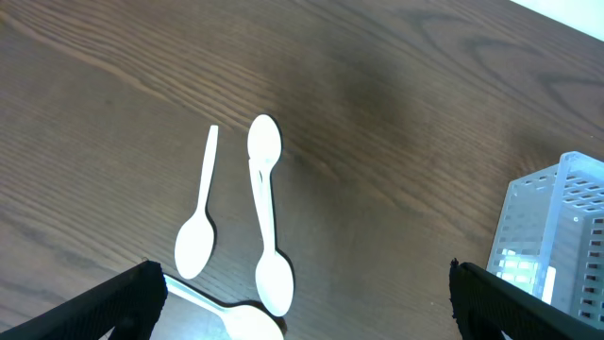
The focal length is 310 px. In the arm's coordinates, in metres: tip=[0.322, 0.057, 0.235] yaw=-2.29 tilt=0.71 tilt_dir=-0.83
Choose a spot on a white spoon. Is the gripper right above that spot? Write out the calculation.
White spoon: at (195, 234)
Spot straight below the gripper: (279, 257)
Gap right in the picture ~ -0.090 m
Gap up in the picture ~ 0.022 m
Picture right, in the arm's axes = (cos(yaw), sin(yaw)) = (cos(-2.29), sin(-2.29)) = (-0.659, -0.752)
Picture up, in the arm's axes = (-sin(yaw), cos(yaw)) = (0.752, -0.659)
Move = gap right * picture right + gap up * picture up = -0.090 * (-0.659, -0.752) + 0.022 * (0.752, -0.659) = (0.076, 0.053) m
New position = tip + move = (0.322, 0.057) + (0.076, 0.053) = (0.398, 0.110) m
Length of the move = sqrt(0.076**2 + 0.053**2) = 0.093 m
Lined up (within 0.02 m)? 0.093 >= 0.02, so no
